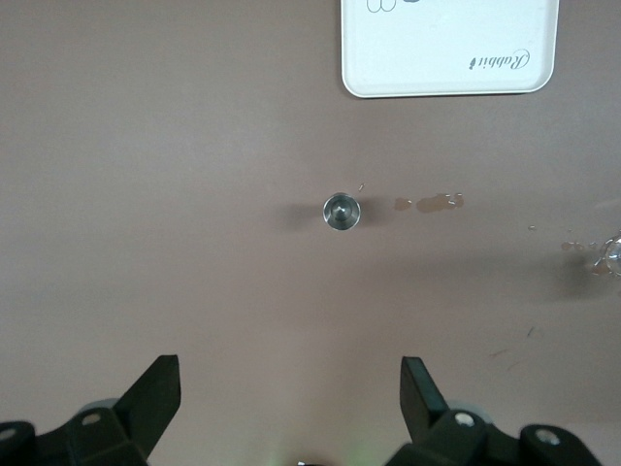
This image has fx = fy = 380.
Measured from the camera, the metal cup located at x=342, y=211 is 0.50 m away.
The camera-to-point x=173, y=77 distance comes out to 0.57 m.
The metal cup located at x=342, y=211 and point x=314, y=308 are 0.21 m apart.
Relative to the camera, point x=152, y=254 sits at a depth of 0.63 m.
